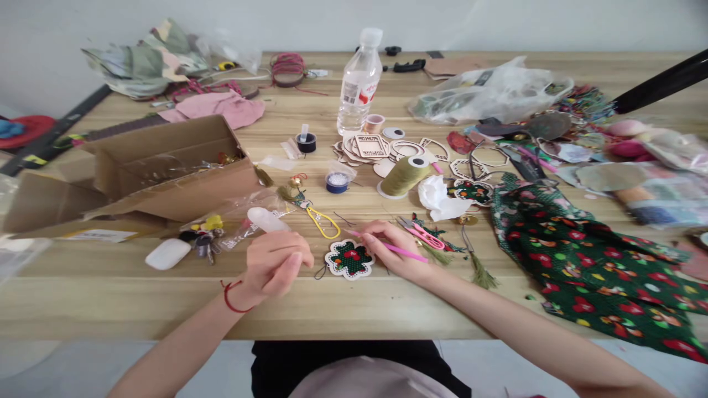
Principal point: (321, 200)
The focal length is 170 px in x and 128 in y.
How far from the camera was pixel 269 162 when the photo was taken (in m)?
0.40

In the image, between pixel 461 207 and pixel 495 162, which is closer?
pixel 461 207

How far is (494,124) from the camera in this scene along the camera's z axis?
1.490 ft

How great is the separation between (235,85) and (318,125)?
0.997 ft

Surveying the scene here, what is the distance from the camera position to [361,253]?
29.2 cm

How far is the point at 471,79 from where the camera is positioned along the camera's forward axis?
0.45 meters

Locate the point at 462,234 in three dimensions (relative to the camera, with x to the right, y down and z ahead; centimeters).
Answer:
(25.3, 8.1, 31.0)

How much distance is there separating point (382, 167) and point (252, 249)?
0.33m

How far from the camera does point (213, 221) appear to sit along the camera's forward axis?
0.32 metres

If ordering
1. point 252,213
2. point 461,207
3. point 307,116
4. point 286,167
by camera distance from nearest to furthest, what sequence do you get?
point 252,213 → point 461,207 → point 286,167 → point 307,116

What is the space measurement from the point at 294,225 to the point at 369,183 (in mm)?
194

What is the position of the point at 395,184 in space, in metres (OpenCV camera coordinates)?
(0.130, -0.037, 0.306)

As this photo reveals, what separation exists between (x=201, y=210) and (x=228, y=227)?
0.08 metres

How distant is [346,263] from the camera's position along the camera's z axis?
11.17 inches

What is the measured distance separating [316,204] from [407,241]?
18.2cm

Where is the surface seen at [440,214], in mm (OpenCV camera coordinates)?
(218, 35, 319)

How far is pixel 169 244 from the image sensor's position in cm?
28.9

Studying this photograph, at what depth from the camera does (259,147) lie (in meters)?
0.42

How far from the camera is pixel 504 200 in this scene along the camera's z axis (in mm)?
340

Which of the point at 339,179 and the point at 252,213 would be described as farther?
the point at 339,179

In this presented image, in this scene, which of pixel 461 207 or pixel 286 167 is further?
pixel 286 167

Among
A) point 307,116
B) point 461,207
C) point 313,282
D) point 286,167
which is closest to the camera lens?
point 313,282

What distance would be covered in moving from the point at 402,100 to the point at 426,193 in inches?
17.17
